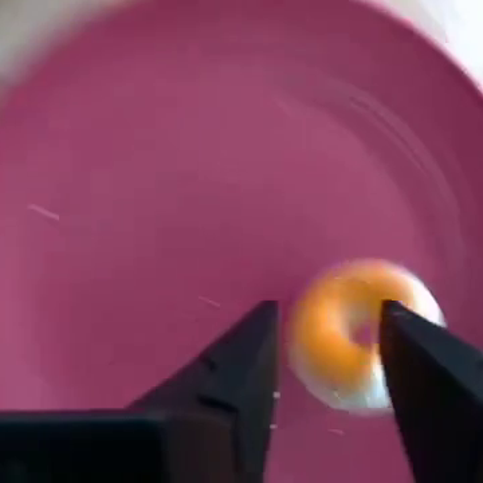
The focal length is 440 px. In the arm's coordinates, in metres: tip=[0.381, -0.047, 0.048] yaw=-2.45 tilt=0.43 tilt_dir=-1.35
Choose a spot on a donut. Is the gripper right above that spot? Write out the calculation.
Donut: at (336, 364)
Spot straight below the gripper: (311, 306)
Offset right in the picture ≈ 0.006 m
Offset up in the picture ≈ -0.016 m
Picture right, in the arm's axes = (cos(yaw), sin(yaw)) = (cos(-2.45), sin(-2.45)) = (-0.770, -0.638)
Picture up, in the arm's axes = (-sin(yaw), cos(yaw)) = (0.638, -0.770)
Move = offset right × picture right + offset up × picture up = 0.006 × (-0.770, -0.638) + (-0.016) × (0.638, -0.770) = (-0.015, 0.008) m
Target = tip + move = (0.381, -0.047) + (-0.015, 0.008) = (0.366, -0.039) m
Length of the move = √((-0.015)² + 0.008²) = 0.017 m
Lined up (within 0.02 m)? 0.017 < 0.02, so yes
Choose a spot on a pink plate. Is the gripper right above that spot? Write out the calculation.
Pink plate: at (238, 142)
Spot straight below the gripper: (311, 306)
Offset right in the picture ≈ -0.020 m
Offset up in the picture ≈ 0.056 m
Picture right, in the arm's axes = (cos(yaw), sin(yaw)) = (cos(-2.45), sin(-2.45)) = (-0.770, -0.638)
Picture up, in the arm's axes = (-sin(yaw), cos(yaw)) = (0.638, -0.770)
Move = offset right × picture right + offset up × picture up = -0.020 × (-0.770, -0.638) + 0.056 × (0.638, -0.770) = (0.051, -0.030) m
Target = tip + move = (0.381, -0.047) + (0.051, -0.030) = (0.432, -0.077) m
Length of the move = √(0.051² + (-0.030)²) = 0.059 m
Lined up (within 0.02 m)? 0.059 ≥ 0.02, so no
